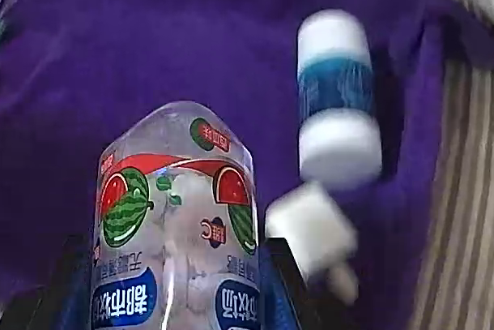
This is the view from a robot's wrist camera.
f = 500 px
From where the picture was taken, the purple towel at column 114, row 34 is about 29.7 cm away.
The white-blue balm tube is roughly 3.3 cm across.
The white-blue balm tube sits 21.0 cm from the camera.
